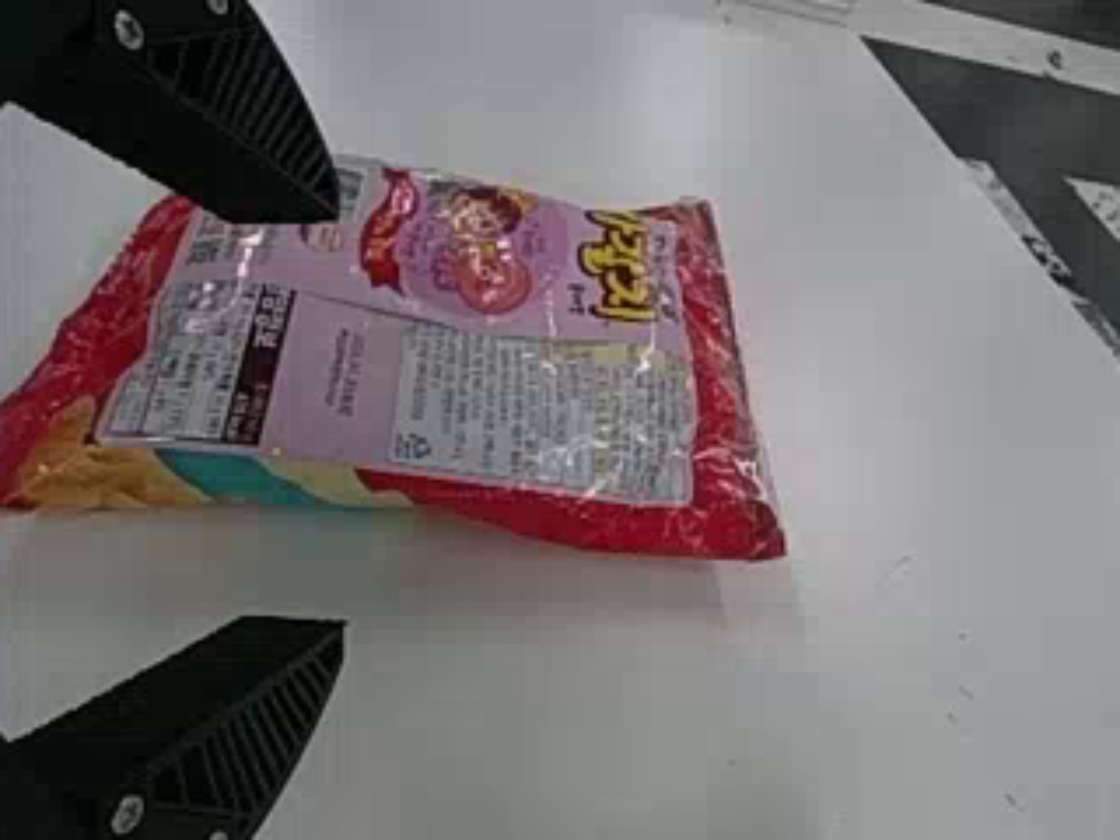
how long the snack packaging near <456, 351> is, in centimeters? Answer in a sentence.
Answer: My estimate is 23.2 cm.
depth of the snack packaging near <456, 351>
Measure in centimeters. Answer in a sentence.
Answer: The snack packaging near <456, 351> sits about 25.5 cm away.
